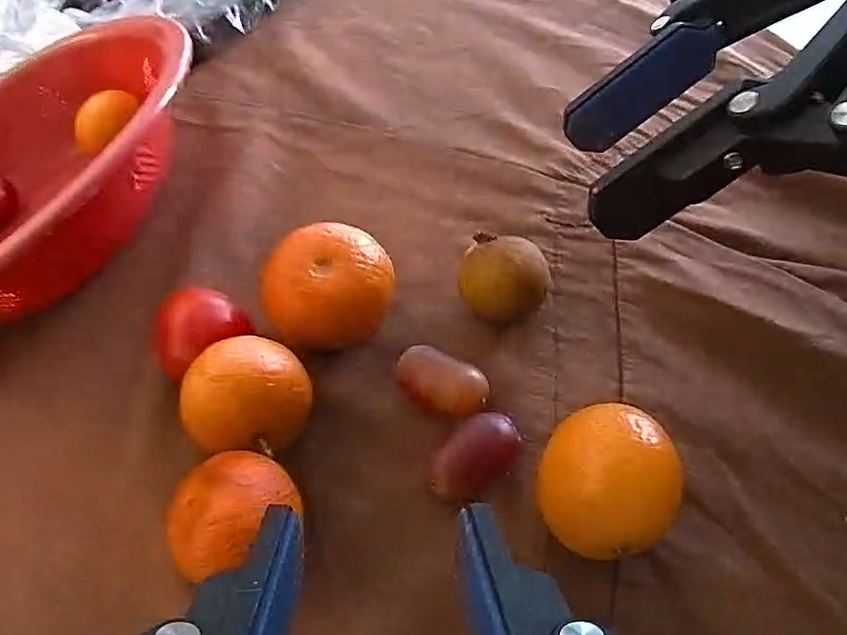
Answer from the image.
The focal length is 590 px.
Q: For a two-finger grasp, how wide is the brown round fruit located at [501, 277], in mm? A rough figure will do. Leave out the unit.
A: 27
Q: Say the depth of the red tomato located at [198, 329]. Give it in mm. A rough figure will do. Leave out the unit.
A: 170
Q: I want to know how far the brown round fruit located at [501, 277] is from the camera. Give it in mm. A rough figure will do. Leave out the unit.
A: 161
